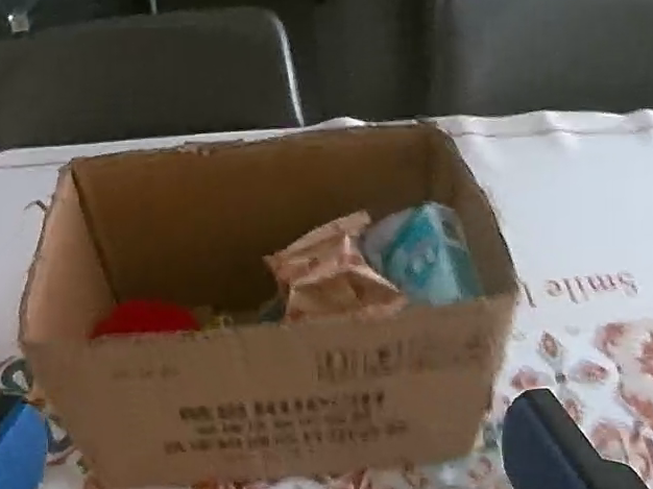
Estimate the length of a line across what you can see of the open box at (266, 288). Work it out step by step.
Physical size ≈ 20.2 cm
Edge pixels: (250, 141), (287, 476)
Size in the image = √((287 − 250)² + (476 − 141)²) = 337 px
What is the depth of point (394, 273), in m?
0.362
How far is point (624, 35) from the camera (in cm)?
67.0
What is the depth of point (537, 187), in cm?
56.3
